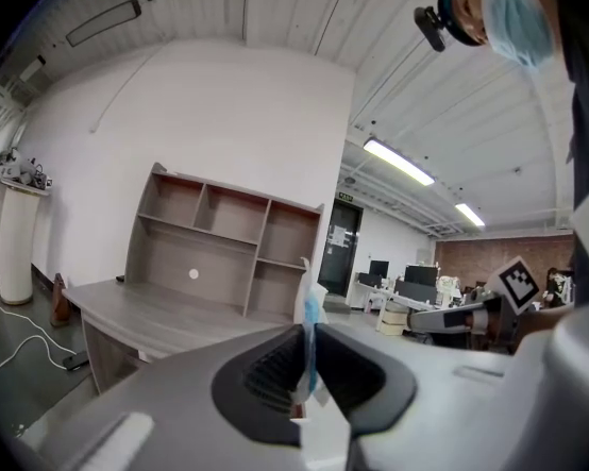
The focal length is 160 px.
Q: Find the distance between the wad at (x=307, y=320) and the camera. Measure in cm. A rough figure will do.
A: 10 cm
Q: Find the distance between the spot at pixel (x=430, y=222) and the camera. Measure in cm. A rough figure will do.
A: 376 cm
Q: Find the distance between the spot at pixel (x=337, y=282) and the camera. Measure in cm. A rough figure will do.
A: 365 cm
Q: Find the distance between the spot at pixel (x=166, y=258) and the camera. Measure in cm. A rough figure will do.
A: 70 cm
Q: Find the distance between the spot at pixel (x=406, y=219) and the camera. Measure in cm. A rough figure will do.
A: 383 cm
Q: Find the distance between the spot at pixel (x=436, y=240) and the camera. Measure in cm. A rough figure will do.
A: 425 cm
